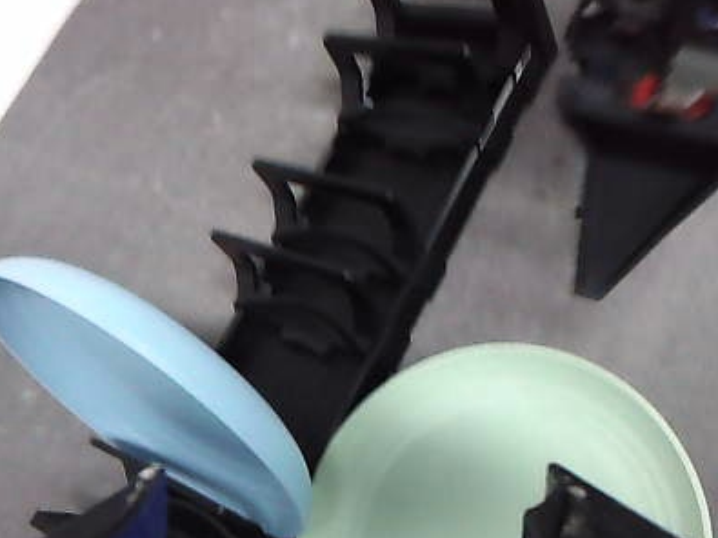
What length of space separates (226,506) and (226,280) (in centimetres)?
16.7

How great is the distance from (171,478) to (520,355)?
0.22 meters

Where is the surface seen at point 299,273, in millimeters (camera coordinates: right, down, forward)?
(-37, 3, 509)

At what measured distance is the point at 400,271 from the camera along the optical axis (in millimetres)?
480

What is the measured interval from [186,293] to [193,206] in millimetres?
72

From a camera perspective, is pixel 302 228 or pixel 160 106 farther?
pixel 160 106

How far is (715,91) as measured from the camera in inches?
11.24

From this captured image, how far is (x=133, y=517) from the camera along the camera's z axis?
11.0cm

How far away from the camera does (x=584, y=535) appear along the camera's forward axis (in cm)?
11.0

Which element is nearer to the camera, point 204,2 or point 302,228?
point 302,228

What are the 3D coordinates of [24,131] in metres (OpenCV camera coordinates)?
(-0.294, -0.120, 0.738)

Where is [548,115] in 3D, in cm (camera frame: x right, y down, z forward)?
(11.6, -9.4, 51.5)

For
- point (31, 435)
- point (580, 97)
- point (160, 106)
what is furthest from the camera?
point (160, 106)

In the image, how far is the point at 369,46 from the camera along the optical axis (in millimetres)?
510

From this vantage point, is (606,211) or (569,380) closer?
(606,211)

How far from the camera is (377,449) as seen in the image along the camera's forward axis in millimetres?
457

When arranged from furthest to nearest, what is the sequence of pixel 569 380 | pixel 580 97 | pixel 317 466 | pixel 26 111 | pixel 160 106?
pixel 26 111, pixel 160 106, pixel 317 466, pixel 569 380, pixel 580 97

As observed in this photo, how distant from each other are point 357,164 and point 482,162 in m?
0.09

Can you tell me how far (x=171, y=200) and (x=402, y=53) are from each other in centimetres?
21.7

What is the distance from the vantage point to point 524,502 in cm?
41.5

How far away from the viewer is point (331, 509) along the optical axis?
44.7 cm

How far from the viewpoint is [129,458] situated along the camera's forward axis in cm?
45.0

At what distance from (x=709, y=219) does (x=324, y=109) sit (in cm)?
27.7
